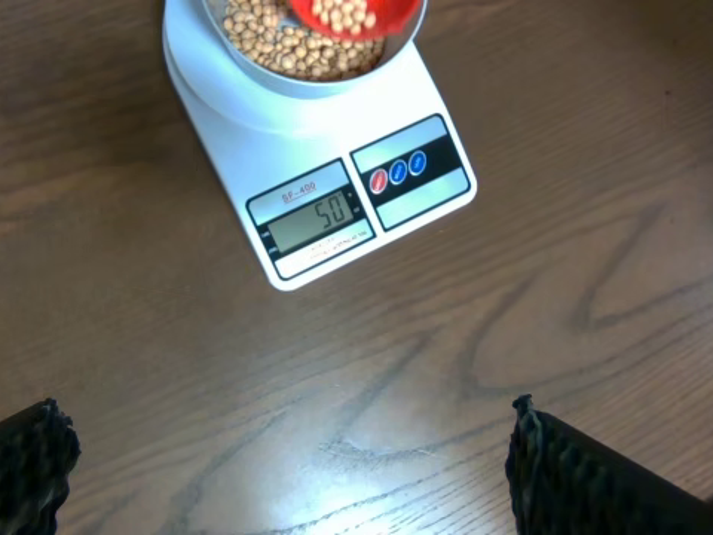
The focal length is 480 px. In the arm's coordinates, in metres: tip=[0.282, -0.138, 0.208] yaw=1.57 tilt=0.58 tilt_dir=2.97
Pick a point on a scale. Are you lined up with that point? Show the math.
Scale: pixel (343, 168)
Going straight down, the gripper lands at: (256, 357)
Error right in the picture ≈ 0.051 m
Error up in the picture ≈ 0.120 m
Picture right, in the arm's axes = (cos(yaw), sin(yaw)) = (cos(1.57), sin(1.57)) = (0.001, 1.000)
Picture up, in the arm's axes = (-sin(yaw), cos(yaw)) = (-1.000, 0.001)
Move = error right × picture right + error up × picture up = 0.051 × (0.001, 1.000) + 0.120 × (-1.000, 0.001) = (-0.120, 0.051) m
Target = tip + move = (0.282, -0.138) + (-0.120, 0.051) = (0.162, -0.087) m
Length of the move = √((-0.120)² + 0.051²) = 0.130 m
Lined up (within 0.02 m)? 0.130 ≥ 0.02, so no
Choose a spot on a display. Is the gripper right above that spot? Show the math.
Display: pixel (320, 216)
Going straight down, the gripper lands at: (256, 357)
Error right in the picture ≈ 0.037 m
Error up in the picture ≈ 0.089 m
Picture right, in the arm's axes = (cos(yaw), sin(yaw)) = (cos(1.57), sin(1.57)) = (0.001, 1.000)
Picture up, in the arm's axes = (-sin(yaw), cos(yaw)) = (-1.000, 0.001)
Move = error right × picture right + error up × picture up = 0.037 × (0.001, 1.000) + 0.089 × (-1.000, 0.001) = (-0.089, 0.037) m
Target = tip + move = (0.282, -0.138) + (-0.089, 0.037) = (0.193, -0.101) m
Length of the move = √((-0.089)² + 0.037²) = 0.096 m
Lined up (within 0.02 m)? 0.096 ≥ 0.02, so no
